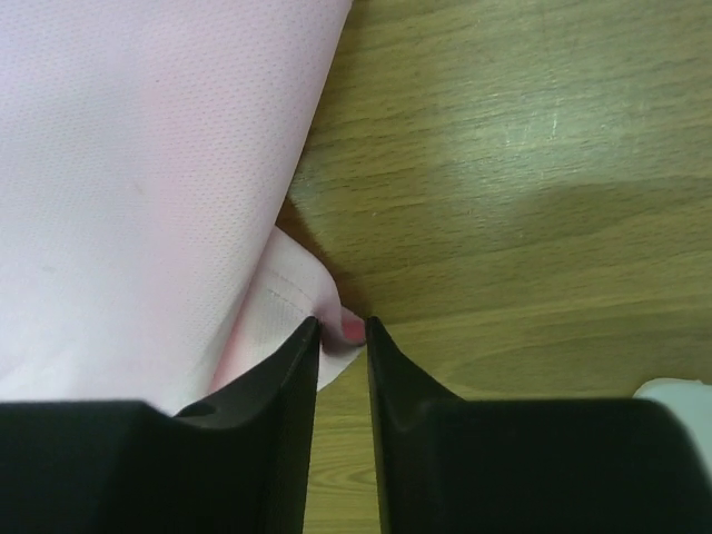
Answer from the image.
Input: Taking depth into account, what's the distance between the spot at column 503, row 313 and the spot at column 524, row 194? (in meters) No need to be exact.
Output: It's about 0.04 meters.
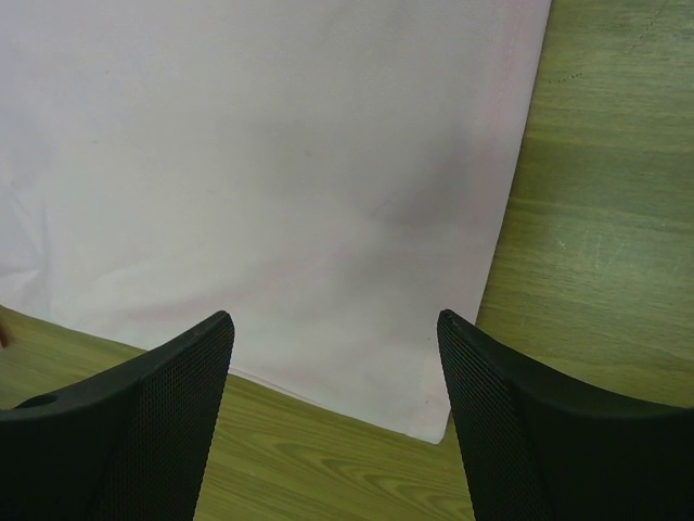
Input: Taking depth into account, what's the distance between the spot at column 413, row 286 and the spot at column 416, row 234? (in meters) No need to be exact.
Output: It's about 0.03 meters.
